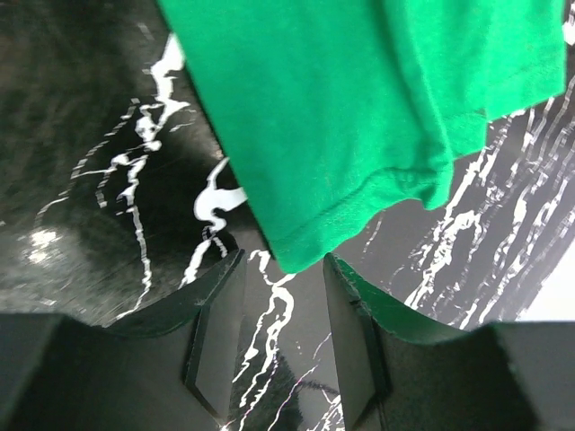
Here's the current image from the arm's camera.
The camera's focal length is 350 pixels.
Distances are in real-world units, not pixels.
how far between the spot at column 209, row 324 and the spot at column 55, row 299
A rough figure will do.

~0.07 metres

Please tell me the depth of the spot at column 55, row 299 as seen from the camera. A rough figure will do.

~0.12 metres

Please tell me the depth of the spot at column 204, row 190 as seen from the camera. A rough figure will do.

~0.13 metres

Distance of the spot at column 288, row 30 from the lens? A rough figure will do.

~0.12 metres

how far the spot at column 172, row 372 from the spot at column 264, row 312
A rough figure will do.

~0.11 metres

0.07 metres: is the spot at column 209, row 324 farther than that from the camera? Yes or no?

yes

